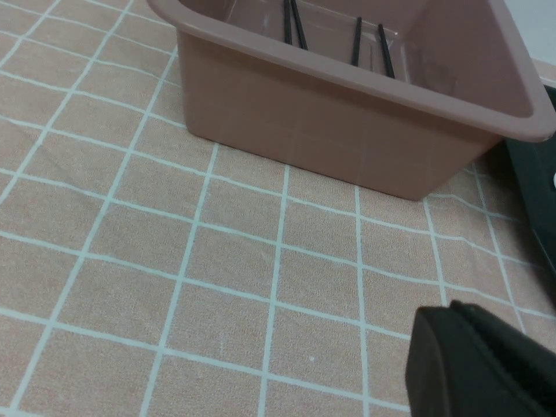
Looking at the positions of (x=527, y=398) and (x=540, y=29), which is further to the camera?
(x=540, y=29)

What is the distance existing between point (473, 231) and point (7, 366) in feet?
0.91

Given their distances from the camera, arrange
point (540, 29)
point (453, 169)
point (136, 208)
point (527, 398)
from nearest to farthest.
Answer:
point (527, 398) → point (136, 208) → point (453, 169) → point (540, 29)

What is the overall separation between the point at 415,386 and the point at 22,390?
0.15 m

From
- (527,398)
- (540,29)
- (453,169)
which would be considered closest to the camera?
(527,398)

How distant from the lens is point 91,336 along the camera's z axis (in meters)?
0.22

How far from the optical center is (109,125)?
1.006ft

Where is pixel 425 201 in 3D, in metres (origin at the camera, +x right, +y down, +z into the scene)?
(0.096, -0.004, 0.350)

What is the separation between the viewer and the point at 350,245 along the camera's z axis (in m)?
0.30

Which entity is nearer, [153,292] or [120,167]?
[153,292]

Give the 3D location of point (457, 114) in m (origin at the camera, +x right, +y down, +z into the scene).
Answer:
(0.087, -0.046, 0.262)

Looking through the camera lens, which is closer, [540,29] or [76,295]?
[76,295]

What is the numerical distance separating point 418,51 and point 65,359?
1.274 ft

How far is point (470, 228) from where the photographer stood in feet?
1.13

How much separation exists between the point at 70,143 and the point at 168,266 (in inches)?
3.82

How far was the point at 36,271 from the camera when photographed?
0.23m

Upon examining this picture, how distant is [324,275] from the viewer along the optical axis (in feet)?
0.92

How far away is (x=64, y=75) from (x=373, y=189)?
0.21 metres

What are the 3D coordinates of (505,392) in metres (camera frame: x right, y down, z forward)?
(0.037, 0.030, 0.089)

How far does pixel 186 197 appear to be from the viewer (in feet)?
0.94

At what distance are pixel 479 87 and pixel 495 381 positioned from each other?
0.976ft

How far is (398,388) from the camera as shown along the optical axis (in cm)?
24.6

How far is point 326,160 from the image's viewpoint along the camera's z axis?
1.050 ft
